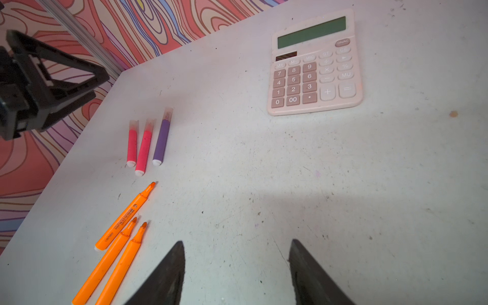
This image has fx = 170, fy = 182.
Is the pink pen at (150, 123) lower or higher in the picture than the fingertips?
Higher.
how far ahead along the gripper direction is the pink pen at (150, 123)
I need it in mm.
About 304 mm.
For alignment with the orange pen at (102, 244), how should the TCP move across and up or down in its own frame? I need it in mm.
Left by 197 mm; down by 146 mm.
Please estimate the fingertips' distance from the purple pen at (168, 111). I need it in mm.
About 339 mm.
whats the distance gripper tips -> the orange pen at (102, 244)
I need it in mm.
About 270 mm.
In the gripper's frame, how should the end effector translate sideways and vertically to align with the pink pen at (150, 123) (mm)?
Left by 181 mm; down by 29 mm.
